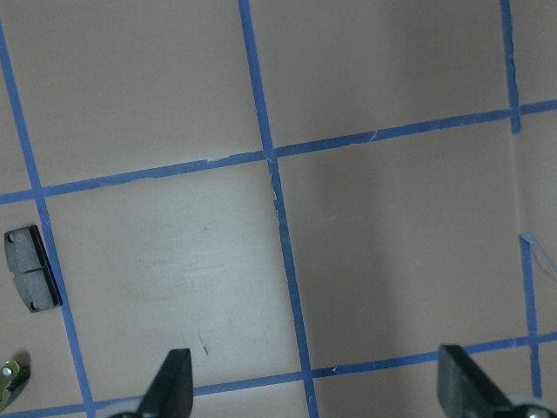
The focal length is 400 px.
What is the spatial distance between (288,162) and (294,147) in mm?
16

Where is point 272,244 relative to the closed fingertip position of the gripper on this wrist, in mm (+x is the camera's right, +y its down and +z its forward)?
(-21, -23, 255)

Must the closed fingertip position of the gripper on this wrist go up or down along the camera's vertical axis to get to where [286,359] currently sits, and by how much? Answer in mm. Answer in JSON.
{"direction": "down", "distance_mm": 101}

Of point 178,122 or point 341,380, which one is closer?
point 178,122

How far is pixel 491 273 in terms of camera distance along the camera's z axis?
41.6 cm

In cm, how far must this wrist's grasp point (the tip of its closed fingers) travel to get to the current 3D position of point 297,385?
30.4

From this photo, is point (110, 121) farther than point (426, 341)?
No

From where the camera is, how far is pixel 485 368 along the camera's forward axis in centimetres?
43.0

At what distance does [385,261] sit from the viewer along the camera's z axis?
0.416 meters

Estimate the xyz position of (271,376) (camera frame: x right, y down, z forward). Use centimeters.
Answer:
(-0.9, 17.9, 43.4)

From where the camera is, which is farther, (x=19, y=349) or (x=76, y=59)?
(x=19, y=349)

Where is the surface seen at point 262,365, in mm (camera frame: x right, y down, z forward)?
(-20, 166, 433)

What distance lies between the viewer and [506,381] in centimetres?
43.2

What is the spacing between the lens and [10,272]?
1.385ft

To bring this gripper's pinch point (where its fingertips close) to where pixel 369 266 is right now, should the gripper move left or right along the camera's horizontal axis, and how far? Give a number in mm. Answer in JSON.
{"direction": "right", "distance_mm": 79}

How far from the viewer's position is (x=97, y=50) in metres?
0.392

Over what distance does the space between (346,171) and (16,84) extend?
0.339 metres

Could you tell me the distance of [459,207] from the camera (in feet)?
1.338

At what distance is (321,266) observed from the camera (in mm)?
418

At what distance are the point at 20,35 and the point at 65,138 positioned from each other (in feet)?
0.348

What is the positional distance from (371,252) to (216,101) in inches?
8.57

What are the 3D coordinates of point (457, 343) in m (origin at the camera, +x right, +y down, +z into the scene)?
(0.187, 0.140, 0.426)

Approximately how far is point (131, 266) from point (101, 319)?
0.221 ft

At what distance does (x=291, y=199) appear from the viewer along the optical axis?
1.343ft

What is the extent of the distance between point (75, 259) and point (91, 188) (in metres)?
0.077
